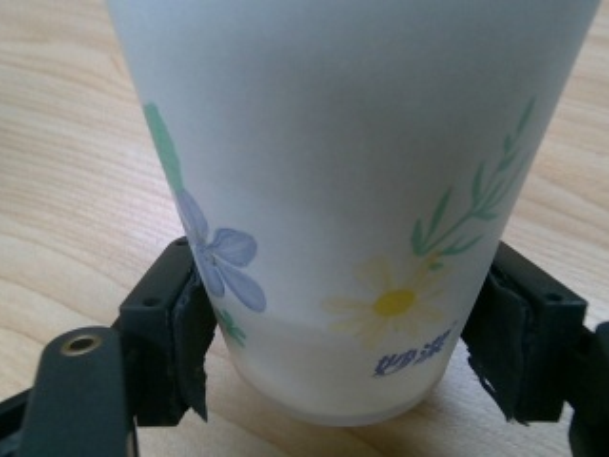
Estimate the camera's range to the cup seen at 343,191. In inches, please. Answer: Approximately 1.7 inches.
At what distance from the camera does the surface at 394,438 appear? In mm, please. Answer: Approximately 104 millimetres.
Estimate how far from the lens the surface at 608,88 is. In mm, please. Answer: Approximately 175 millimetres.
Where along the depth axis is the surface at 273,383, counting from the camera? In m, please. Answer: Approximately 0.077 metres.
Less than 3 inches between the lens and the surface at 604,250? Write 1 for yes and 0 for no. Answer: 0
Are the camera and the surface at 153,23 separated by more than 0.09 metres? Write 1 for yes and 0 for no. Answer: 0
